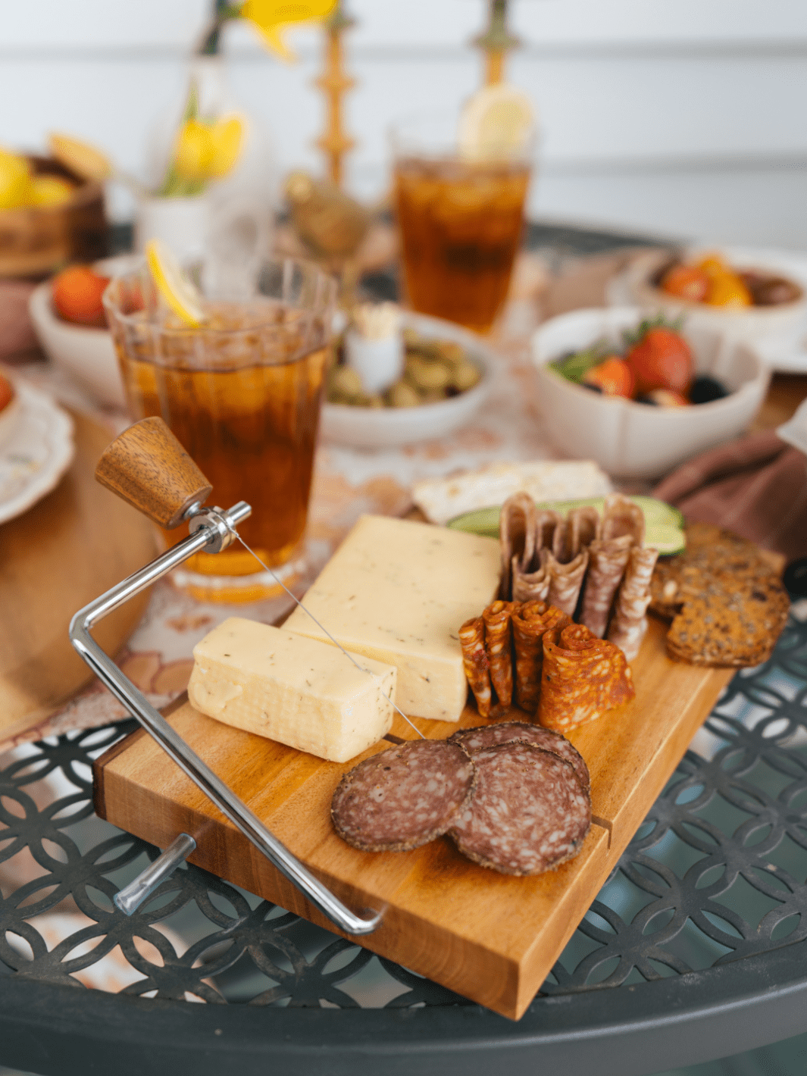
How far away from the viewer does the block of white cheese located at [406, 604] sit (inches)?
22.6 in

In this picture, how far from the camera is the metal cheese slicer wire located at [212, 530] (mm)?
509 mm

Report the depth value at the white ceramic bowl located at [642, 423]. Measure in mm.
706 mm

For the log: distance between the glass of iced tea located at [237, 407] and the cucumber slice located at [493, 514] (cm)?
12.3 cm

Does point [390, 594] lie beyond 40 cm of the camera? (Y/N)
Y

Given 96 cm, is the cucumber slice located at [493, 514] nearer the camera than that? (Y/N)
Y

